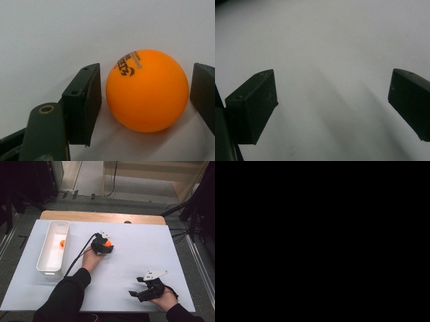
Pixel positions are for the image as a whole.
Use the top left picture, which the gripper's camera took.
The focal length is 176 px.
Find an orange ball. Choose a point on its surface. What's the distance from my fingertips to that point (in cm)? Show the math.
Where the fingertips would meet: at (144, 78), depth ≈ 11.2 cm
Orange ball: at (147, 90), depth ≈ 7.2 cm
Forward = object depth − fingertip depth = 7.2 − 11.2 = -4.0 cm
Right of the fingertips ≈ -0.2 cm
Down from the fingertips ≈ 0.4 cm
Straight-line distance = √(forward² + right² + down²) = √((-4.0)² + (-0.2)² + 0.4²) = 4.0 cm
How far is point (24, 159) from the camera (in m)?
0.04
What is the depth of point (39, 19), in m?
0.14
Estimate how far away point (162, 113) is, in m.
0.08
